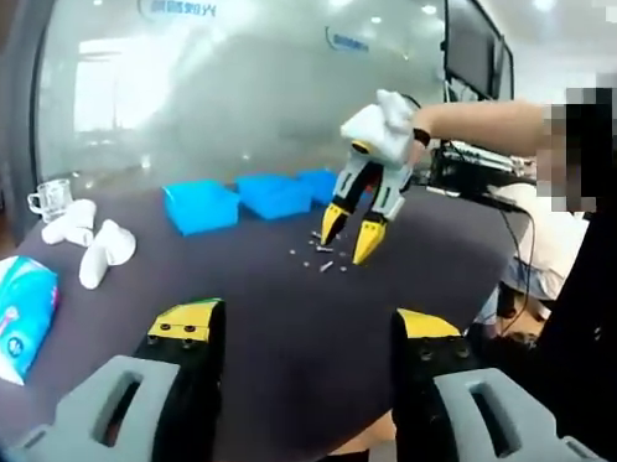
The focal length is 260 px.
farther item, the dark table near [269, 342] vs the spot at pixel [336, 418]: The dark table near [269, 342]
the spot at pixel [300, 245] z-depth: 16 inches
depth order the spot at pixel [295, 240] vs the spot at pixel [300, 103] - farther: The spot at pixel [300, 103]
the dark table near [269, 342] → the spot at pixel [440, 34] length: 70 inches
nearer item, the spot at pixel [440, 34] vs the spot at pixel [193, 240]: The spot at pixel [193, 240]
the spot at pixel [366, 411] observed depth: 6 inches
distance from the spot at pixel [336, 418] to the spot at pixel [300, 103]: 34 inches
